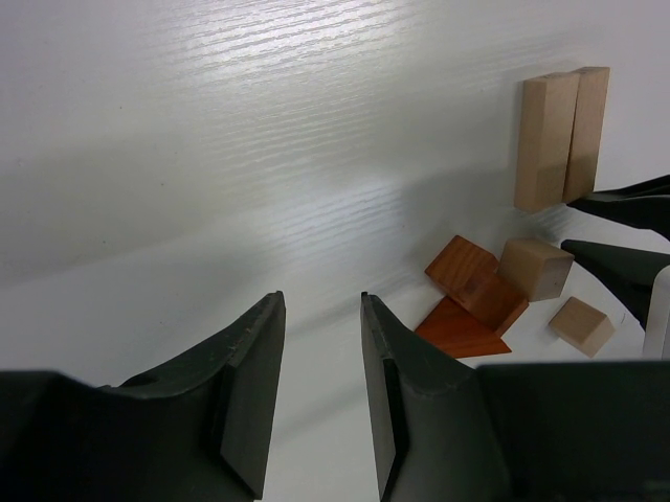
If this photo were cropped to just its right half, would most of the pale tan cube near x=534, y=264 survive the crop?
yes
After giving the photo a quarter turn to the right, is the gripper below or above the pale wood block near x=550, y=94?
above
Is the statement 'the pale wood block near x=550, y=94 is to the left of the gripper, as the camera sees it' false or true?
false
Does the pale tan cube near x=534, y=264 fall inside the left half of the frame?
no
